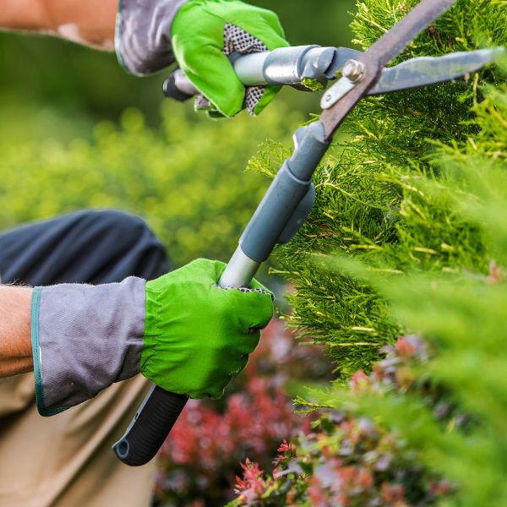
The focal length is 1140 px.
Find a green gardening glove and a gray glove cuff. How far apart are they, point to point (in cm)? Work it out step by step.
Green gardening glove: at (199, 329), depth ~ 89.3 cm
Gray glove cuff: at (85, 340), depth ~ 89.0 cm
Difference across the image ~ 9.0 cm
Depth difference = 89.3 - 89.0 = 0.3 cm
Distance = sqrt(difference across the image**2 + depth difference**2) = sqrt(9.0**2 + 0.3**2) = 9.0 cm
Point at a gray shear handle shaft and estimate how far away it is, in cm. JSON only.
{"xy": [235, 276], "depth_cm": 90.1}
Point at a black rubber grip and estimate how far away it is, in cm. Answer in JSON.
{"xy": [149, 427], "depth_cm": 93.4}
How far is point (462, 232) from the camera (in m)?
0.764
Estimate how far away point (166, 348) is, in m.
0.902
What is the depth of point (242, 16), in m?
1.036
